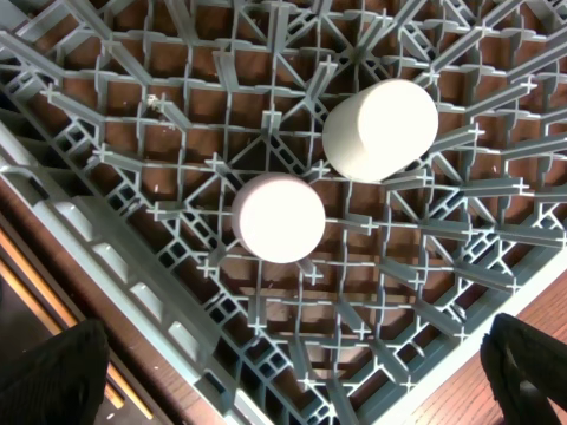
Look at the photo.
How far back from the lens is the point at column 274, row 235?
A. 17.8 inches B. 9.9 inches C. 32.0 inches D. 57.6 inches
B
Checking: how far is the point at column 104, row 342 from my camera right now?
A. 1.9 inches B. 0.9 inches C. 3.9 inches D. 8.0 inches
C
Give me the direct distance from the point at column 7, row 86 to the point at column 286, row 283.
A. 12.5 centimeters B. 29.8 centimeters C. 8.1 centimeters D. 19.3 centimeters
B
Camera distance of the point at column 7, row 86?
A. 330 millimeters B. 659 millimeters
A
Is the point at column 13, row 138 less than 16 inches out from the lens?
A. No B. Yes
B
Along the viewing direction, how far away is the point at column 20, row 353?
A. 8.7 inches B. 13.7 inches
B
